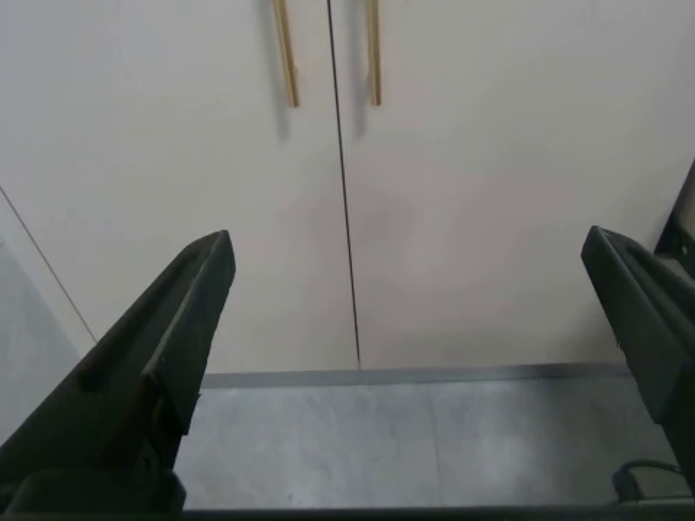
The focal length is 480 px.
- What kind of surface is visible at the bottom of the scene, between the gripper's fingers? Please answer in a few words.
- A smooth grey surface
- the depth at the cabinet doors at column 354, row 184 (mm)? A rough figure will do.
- The depth is 556 millimetres.
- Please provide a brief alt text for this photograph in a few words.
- Gripper facing pale cabinet doors
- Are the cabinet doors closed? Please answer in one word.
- Yes
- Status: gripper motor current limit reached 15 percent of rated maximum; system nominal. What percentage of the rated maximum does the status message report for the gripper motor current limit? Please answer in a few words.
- 15 percent
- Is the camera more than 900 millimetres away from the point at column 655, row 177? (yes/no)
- no
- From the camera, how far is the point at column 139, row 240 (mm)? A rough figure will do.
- Close to 613 millimetres.
